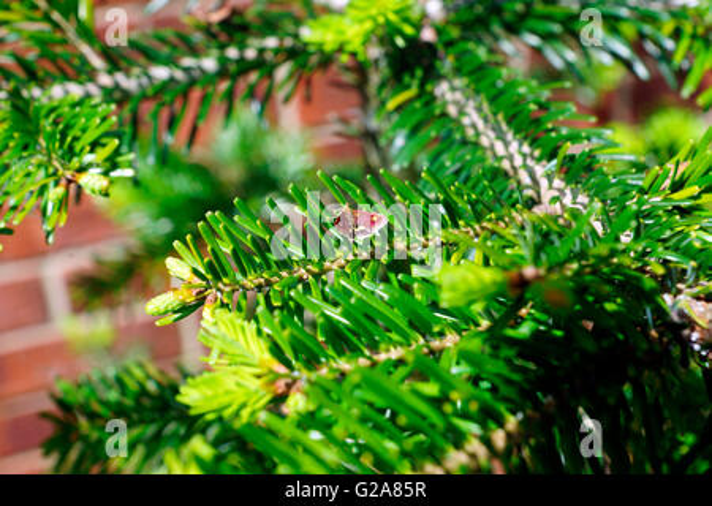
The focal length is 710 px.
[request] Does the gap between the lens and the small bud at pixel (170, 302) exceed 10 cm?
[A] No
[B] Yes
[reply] B
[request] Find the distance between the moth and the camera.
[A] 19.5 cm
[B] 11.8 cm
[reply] A
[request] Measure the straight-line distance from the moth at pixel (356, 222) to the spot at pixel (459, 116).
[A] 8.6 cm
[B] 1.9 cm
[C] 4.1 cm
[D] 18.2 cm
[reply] A
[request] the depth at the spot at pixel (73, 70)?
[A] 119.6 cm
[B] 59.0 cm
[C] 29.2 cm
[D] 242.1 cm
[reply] C
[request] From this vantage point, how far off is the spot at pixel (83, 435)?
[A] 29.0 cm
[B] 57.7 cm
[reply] A
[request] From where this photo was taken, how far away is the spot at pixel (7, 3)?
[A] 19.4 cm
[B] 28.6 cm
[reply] B
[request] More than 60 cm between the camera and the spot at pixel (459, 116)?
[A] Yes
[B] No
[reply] B
